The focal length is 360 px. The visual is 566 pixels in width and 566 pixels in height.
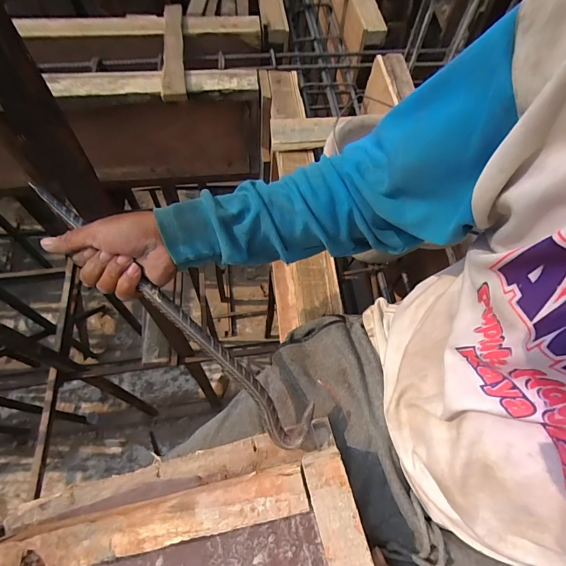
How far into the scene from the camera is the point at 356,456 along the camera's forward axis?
0.392 meters

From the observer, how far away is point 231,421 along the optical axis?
0.433 metres

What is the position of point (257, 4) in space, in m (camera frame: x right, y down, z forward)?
(-0.082, -0.892, 1.143)

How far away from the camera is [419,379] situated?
1.157 ft

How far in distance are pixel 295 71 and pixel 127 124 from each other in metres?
0.447

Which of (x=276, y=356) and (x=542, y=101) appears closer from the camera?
(x=542, y=101)

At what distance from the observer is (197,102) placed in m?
0.839

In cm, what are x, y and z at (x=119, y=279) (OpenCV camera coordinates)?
(-16.1, -0.4, 35.3)

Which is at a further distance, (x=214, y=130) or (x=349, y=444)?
(x=214, y=130)

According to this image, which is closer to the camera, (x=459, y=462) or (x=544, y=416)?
(x=544, y=416)

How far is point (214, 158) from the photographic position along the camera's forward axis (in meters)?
1.005

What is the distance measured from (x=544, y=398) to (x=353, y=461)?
210 millimetres

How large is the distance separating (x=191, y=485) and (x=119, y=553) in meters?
0.082

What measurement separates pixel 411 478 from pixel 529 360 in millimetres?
193

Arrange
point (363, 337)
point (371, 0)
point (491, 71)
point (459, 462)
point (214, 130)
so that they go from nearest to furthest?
point (491, 71) < point (459, 462) < point (363, 337) < point (214, 130) < point (371, 0)

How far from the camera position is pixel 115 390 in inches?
100.04

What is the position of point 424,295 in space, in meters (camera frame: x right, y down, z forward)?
(0.170, 0.016, 0.429)

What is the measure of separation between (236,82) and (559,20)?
2.605ft

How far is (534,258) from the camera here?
0.225 m

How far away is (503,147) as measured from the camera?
8.70 inches

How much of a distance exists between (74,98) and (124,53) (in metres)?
0.304

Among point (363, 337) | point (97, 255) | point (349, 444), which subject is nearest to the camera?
point (97, 255)

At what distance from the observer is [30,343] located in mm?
1546
